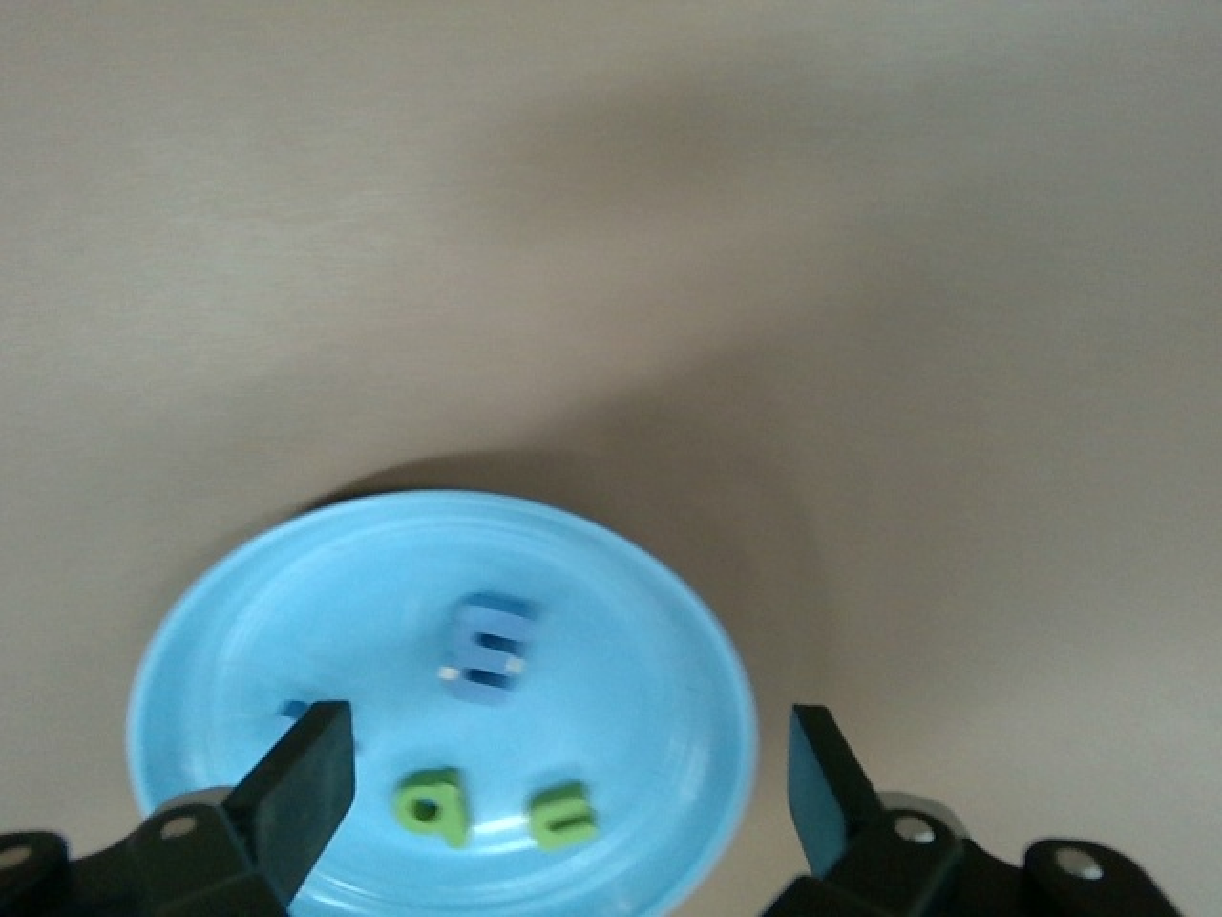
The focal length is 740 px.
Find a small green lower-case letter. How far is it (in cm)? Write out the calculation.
Pixel: (562, 816)
Edges: (531, 826), (591, 808)
Apparent size = sqrt((591 - 531)^2 + (826 - 808)^2) = 63 px
Real size: about 2.3 cm
Distance from the camera = focal length * real size / apparent size = 740 * 2.3 / 63 = 27.0 cm
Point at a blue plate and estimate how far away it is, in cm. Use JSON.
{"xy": [554, 715], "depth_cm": 26.4}
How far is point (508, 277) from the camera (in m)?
0.216
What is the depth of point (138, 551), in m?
0.235
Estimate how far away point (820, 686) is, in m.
0.274
